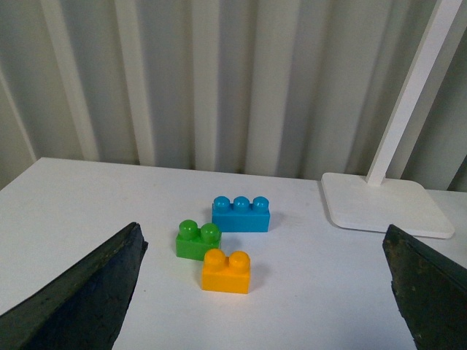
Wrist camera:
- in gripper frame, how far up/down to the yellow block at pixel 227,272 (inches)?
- 9.1 in down.
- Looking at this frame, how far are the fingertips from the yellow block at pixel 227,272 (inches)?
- About 11.9 in.
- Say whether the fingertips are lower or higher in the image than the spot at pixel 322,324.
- Higher.
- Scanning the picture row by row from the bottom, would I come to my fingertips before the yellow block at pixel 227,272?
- No.
